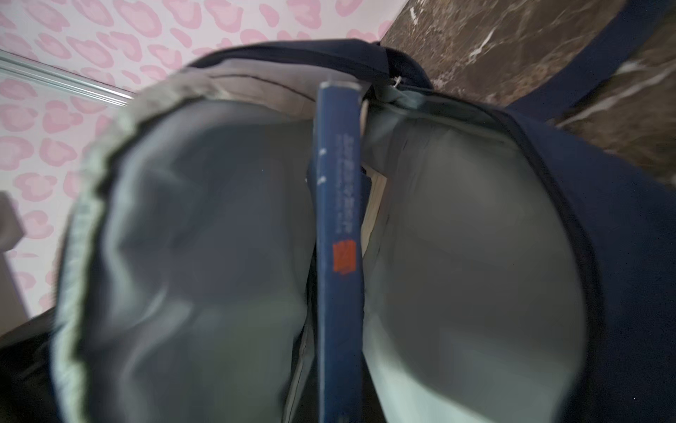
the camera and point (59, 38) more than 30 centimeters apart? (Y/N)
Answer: Y
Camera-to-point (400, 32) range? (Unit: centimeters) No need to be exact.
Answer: Approx. 36 centimeters
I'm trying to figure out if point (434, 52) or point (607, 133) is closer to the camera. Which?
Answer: Point (607, 133)
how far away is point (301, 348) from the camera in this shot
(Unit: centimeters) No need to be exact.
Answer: Approx. 12 centimeters
